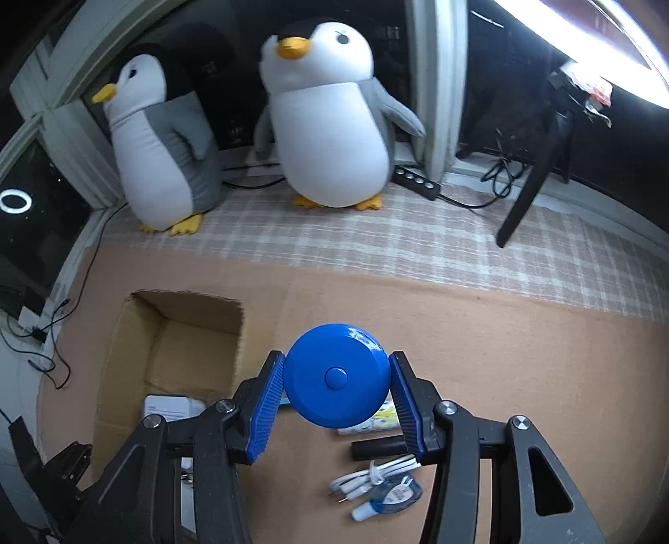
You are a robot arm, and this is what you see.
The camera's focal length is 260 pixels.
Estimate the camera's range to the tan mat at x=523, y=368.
I'd say 7.0 inches.
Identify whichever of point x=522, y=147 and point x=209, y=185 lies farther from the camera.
Point x=209, y=185 sits farther back.
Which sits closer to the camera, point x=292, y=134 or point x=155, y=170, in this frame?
It looks like point x=292, y=134 is nearer.
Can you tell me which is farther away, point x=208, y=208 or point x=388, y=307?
point x=208, y=208
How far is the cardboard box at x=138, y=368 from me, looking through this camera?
8.5 inches or so.
